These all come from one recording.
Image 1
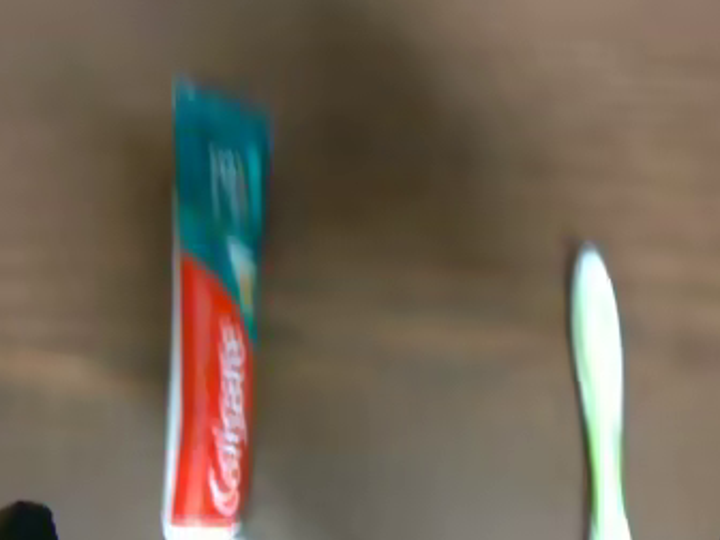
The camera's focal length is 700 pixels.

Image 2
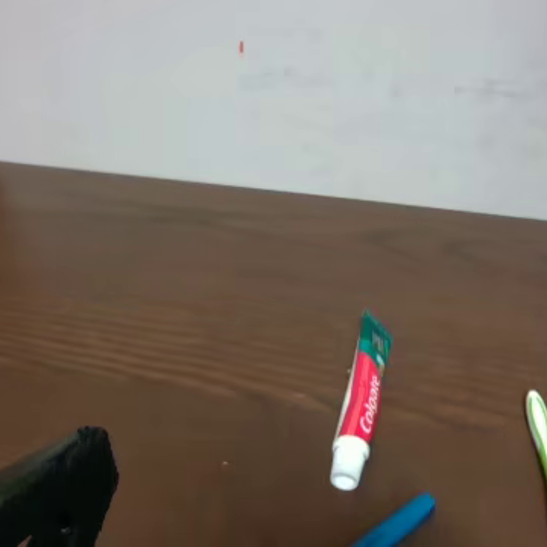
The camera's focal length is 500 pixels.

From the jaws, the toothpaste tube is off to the right as seen in the photo.
